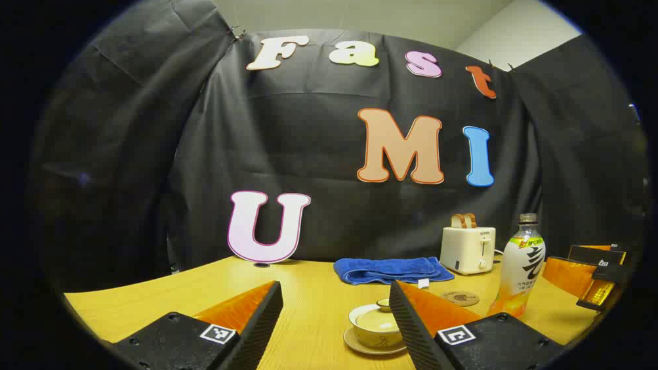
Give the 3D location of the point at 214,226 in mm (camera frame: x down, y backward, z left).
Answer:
(168, -688, 427)

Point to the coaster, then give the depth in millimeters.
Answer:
(460,298), 292 millimeters

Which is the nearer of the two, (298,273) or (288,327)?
(288,327)

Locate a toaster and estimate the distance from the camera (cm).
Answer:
[469, 249], 46.1 cm

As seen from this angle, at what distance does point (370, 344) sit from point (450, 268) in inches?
20.25

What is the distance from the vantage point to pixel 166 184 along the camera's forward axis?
1.932ft

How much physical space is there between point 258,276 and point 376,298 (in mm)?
316

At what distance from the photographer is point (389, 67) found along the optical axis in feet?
2.60

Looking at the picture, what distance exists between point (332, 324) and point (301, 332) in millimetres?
56

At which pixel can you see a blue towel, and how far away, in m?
(391,270), 0.509 m

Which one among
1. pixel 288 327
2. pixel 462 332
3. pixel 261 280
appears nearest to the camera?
pixel 462 332

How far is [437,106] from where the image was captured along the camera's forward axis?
0.76m

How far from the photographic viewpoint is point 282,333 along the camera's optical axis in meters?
0.22

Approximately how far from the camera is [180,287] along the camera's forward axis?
0.30m

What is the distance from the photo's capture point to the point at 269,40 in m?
0.81

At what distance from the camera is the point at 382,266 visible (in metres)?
0.55

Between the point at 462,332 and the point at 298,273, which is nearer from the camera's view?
the point at 462,332

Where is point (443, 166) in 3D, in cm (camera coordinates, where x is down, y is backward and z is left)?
(-8.8, -73.6, -44.6)

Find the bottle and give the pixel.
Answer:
(521,269)

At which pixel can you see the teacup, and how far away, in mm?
(376, 329), 160 mm

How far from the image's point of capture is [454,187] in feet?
2.38

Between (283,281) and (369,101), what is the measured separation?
2.543ft
